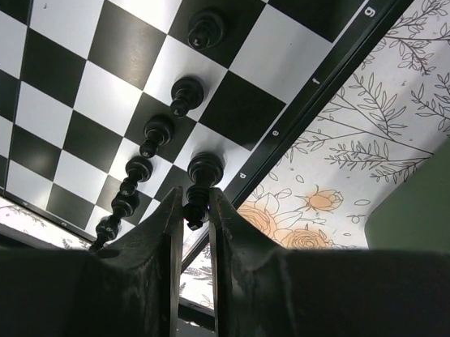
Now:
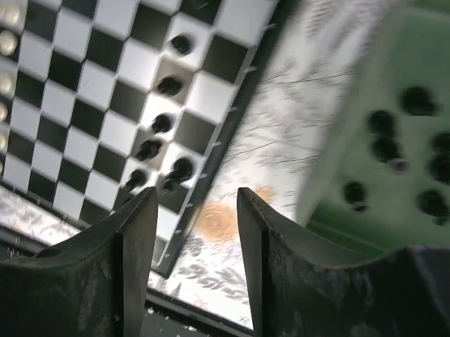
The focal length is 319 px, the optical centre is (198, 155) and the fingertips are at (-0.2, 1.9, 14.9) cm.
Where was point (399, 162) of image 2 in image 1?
out of view
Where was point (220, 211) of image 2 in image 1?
[253, 212]
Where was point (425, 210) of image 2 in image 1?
out of view
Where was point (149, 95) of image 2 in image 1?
[165, 41]
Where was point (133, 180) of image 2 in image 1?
[134, 170]
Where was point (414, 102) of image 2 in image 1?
out of view
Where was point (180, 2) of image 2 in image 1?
out of view
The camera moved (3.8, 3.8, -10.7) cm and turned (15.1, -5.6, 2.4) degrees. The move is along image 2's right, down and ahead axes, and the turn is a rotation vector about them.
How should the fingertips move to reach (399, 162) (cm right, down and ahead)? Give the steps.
In image 1: out of view, so can't triangulate
Estimated depth: about 23.7 cm
Right of the camera: about 15.1 cm
Down from the camera: about 0.5 cm
Offset = (right, down, depth) - fingertips = (15.1, 0.5, 23.7) - (-0.2, 1.9, 14.9) = (15.3, -1.4, 8.8) cm
If I closed now, would that point be between the fingertips? no
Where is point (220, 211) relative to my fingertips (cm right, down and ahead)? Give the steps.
In image 1: (253, 212)
Lens distortion: small
Without the rotation = (253, 212) rotated by (-15.1, 5.6, -2.4) degrees = (297, 305)
Shift in y = 305 - 211 = 94 px
Pixels from centre = 305 - 155 = 150 px
Depth = (focal length * move down - pixels from centre * move ahead) / shift = (319 * 3.8 - 150 * (-10.7)) / 94 = (1212.2 - (-1605)) / 94 = 2817.2 / 94 = 30.0 cm
Right of the camera = (x - centre x) * depth / focal length = (220 - 198) * 30.0 / 319 = 2.1 cm
Down from the camera = (y - centre y) * depth / focal length = (211 - 155) * 30.0 / 319 = 5.3 cm
Offset = (right, down, depth) - fingertips = (2.1, 5.3, 30.0) - (-0.2, 1.9, 14.9) = (2.3, 3.4, 15.1) cm
If I closed now, would that point be between the fingertips? no
